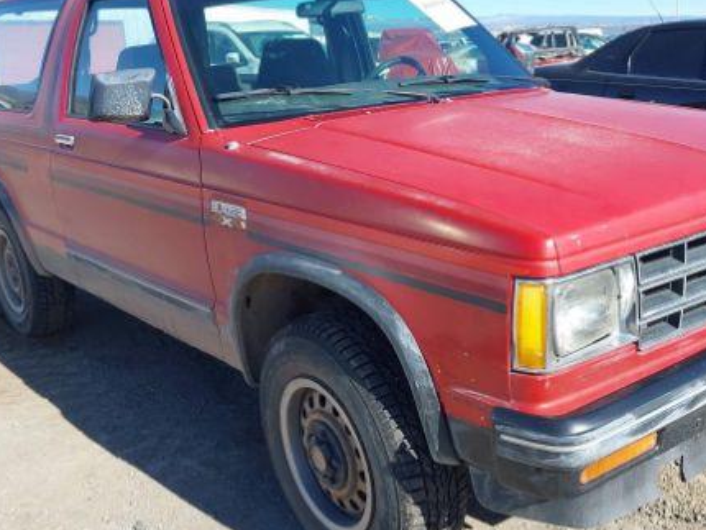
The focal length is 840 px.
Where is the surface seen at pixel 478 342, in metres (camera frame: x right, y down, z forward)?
(0.32, 0.20, 2.16)

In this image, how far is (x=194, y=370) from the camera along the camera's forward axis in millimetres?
4680

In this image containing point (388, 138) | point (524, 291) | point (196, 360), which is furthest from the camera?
point (196, 360)

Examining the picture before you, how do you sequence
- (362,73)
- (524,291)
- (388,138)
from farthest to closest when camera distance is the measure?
(362,73)
(388,138)
(524,291)

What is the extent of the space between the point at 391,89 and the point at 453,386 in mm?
1600

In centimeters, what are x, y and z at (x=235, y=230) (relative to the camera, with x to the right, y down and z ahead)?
(-40, -12, 292)

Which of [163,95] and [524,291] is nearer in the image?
[524,291]

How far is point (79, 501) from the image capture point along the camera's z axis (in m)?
3.47

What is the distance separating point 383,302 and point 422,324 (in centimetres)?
15

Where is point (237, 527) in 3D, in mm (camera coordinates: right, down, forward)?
(-432, 984, 3205)

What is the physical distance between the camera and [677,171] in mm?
2440

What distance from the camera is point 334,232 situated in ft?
8.24

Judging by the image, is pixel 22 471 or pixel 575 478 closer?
pixel 575 478

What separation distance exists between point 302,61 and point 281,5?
36cm

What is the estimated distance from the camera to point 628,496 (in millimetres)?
2387

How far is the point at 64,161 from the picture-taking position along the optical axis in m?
3.98

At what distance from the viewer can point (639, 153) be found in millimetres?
2602

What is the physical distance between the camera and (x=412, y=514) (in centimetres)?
253

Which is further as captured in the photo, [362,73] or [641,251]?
[362,73]

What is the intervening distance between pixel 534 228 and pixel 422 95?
1.52 m

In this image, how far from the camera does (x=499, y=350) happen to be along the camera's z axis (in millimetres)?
2118

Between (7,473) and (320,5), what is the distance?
8.03ft

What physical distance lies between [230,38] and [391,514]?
2003 millimetres
